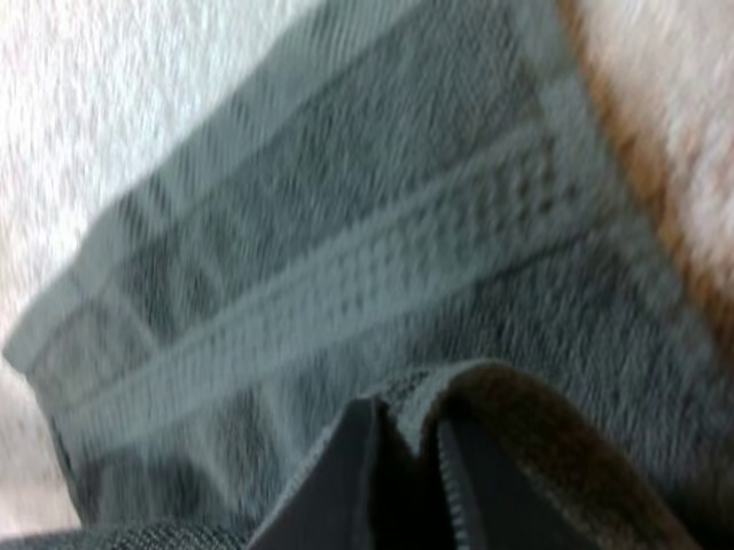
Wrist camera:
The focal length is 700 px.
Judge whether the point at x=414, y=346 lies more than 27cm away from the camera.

No.

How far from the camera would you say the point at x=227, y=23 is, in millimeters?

The camera is 203mm from the point at x=227, y=23.

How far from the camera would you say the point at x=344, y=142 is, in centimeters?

Roughly 14.3cm from the viewpoint.

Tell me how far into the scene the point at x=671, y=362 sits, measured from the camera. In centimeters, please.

That's 11.3cm.

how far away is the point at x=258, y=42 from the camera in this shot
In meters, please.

0.197m from the camera.

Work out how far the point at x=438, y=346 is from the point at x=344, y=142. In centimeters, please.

About 4.6cm apart.

